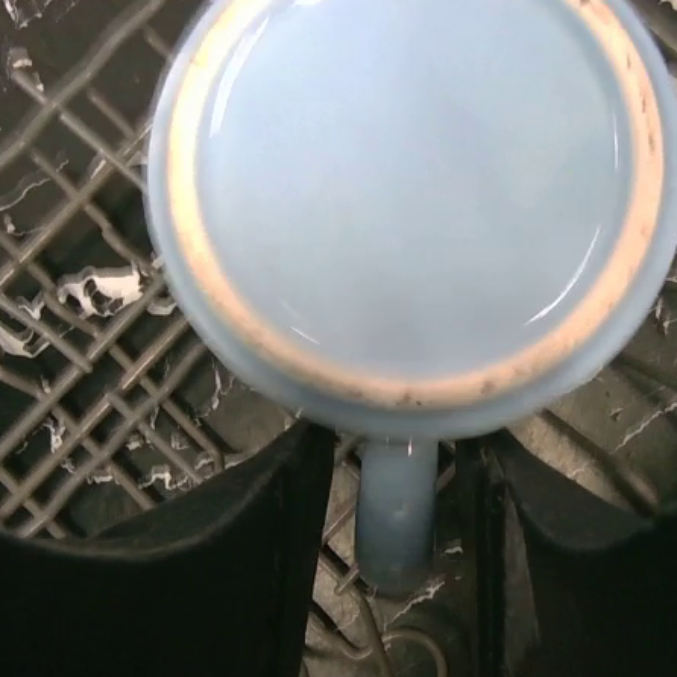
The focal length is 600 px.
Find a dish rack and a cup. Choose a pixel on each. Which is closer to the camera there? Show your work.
Dish rack: pixel (84, 396), depth ≈ 20.9 cm
Cup: pixel (418, 196), depth ≈ 10.8 cm
Comparison: 10.8 < 20.9
Answer: cup
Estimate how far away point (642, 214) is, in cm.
10.6
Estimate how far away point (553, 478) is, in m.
0.095
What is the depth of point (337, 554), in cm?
20.1
